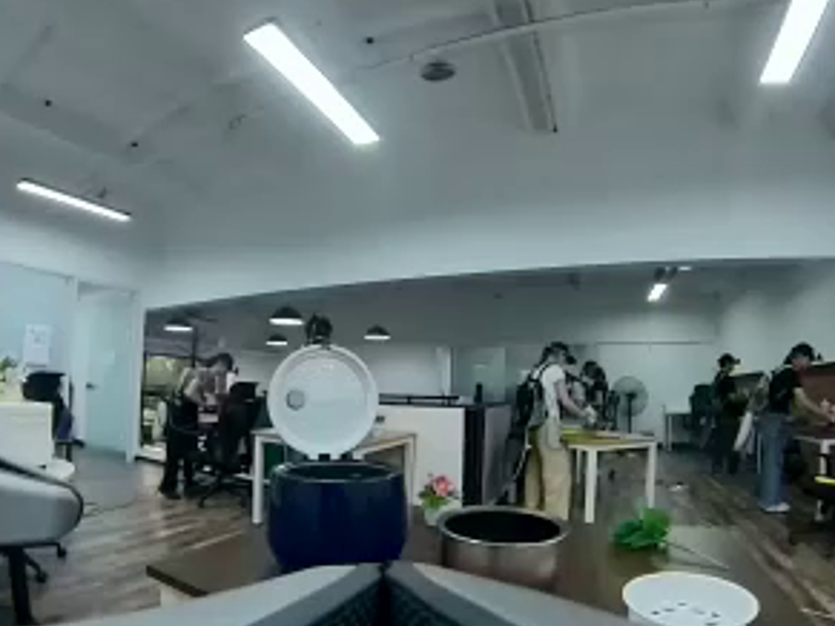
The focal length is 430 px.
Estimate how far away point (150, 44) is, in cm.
272.6
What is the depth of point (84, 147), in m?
3.75
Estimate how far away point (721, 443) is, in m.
4.67
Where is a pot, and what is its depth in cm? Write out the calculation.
Pixel: (331, 509)
Edge pixels: (271, 515), (406, 515)
Size in pixels = 406 − 271 = 135 px
True size ≈ 25.6 cm
Distance from the camera = focal length × true size / size in pixels = 430 × 25.6 / 135 = 81.5 cm
